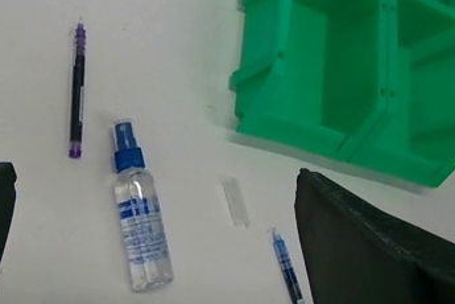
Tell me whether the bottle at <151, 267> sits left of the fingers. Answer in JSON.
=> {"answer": true}
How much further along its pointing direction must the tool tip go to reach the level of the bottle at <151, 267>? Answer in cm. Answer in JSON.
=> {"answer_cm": 7.9}
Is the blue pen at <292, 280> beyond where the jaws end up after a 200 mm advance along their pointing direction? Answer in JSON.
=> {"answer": false}
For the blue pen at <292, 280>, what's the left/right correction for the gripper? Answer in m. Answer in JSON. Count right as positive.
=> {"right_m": 0.111}
